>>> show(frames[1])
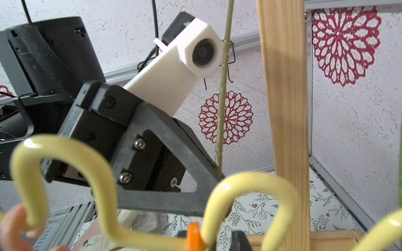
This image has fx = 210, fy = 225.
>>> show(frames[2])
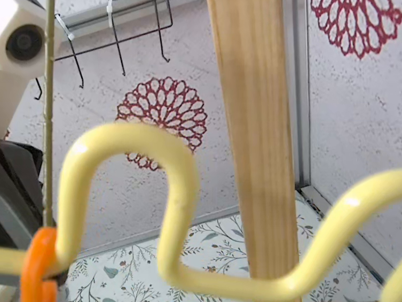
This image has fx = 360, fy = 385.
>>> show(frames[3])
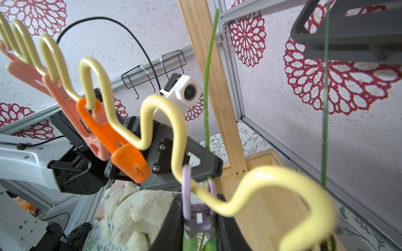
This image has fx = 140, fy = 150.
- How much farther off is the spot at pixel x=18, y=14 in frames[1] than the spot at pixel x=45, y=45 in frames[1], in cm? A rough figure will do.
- approximately 34cm
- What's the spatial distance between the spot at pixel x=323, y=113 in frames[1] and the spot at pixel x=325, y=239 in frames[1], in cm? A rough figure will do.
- approximately 31cm
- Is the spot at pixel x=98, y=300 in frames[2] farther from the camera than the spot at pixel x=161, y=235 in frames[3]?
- yes
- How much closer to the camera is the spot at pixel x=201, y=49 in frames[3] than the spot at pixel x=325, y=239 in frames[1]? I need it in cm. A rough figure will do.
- 11cm
